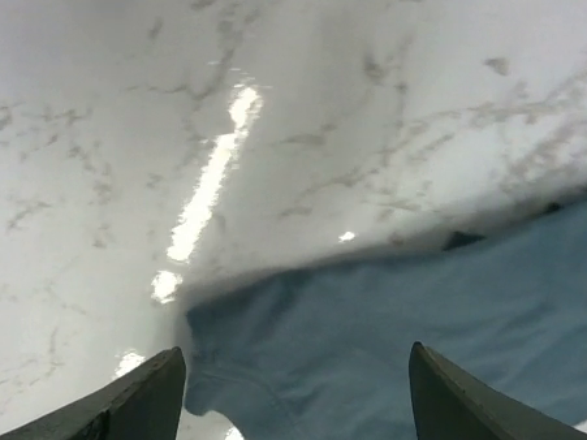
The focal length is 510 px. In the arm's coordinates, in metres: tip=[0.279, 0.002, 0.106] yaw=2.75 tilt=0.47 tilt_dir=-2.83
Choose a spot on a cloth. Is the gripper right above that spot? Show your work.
Cloth: pixel (575, 310)
Going straight down, the gripper lands at: (215, 227)
Gap right in the image: about 0.222 m
Gap up in the image: about -0.089 m
Image right, in the arm's axes = (cos(yaw), sin(yaw)) = (cos(2.75), sin(2.75)) = (-0.924, 0.382)
Image up, in the arm's axes = (-sin(yaw), cos(yaw)) = (-0.382, -0.924)
Move = gap right * image right + gap up * image up = 0.222 * (-0.924, 0.382) + (-0.089) * (-0.382, -0.924) = (-0.171, 0.167) m
Goal = tip + move = (0.279, 0.002) + (-0.171, 0.167) = (0.108, 0.169) m
Length of the move = sqrt((-0.171)^2 + 0.167^2) = 0.239 m
Lined up (within 0.02 m)? 0.239 >= 0.02, so no
